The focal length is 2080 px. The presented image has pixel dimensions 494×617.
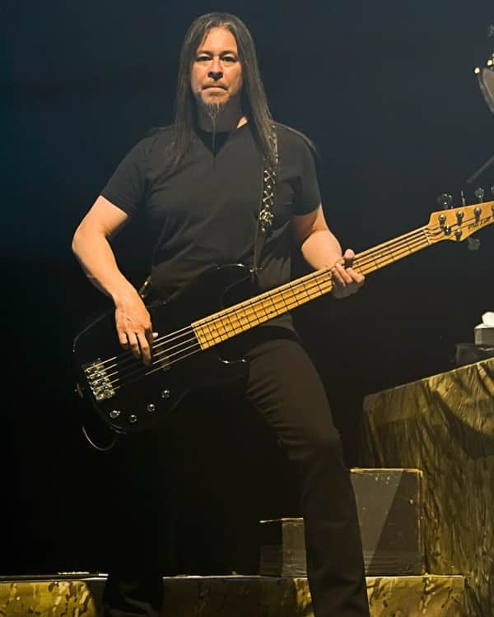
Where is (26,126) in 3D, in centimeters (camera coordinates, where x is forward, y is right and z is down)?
(608, -65, -53)

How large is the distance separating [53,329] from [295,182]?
106 cm

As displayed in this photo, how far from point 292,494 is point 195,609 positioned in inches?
55.8

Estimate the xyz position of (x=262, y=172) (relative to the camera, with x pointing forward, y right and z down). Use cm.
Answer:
(535, 4, -35)

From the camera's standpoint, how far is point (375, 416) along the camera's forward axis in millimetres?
6422

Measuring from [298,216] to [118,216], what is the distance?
466 millimetres

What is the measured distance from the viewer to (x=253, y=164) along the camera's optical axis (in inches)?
212

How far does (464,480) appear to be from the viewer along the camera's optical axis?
212 inches

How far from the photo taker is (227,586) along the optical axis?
16.2 feet

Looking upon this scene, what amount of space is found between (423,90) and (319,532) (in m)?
2.20

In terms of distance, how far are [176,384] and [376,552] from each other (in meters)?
0.83

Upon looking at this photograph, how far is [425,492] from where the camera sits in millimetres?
5734

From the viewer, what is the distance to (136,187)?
538 cm

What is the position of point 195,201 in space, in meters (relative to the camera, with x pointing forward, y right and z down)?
(5.27, -0.13, -0.27)

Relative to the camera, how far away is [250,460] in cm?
617

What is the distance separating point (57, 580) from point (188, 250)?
0.90 metres

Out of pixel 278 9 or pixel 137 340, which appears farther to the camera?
pixel 278 9

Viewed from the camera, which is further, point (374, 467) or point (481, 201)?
point (374, 467)

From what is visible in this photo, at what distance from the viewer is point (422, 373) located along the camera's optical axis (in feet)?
20.8

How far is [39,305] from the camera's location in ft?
20.0
